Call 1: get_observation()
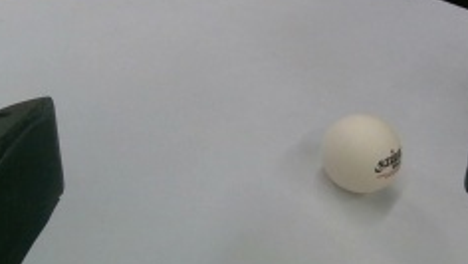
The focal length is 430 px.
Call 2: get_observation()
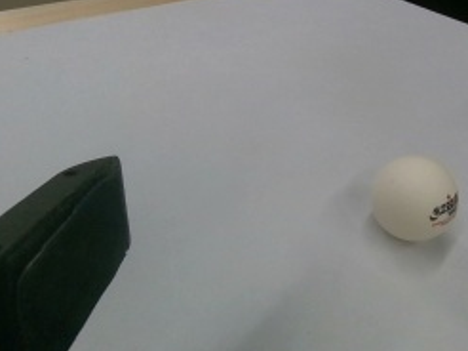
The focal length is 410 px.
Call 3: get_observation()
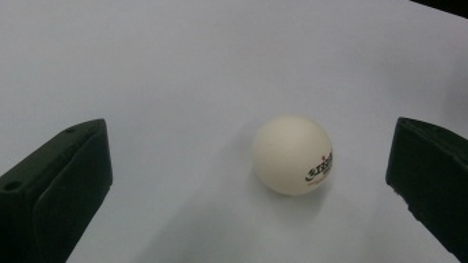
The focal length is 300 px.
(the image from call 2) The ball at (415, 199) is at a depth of 0.178 m.
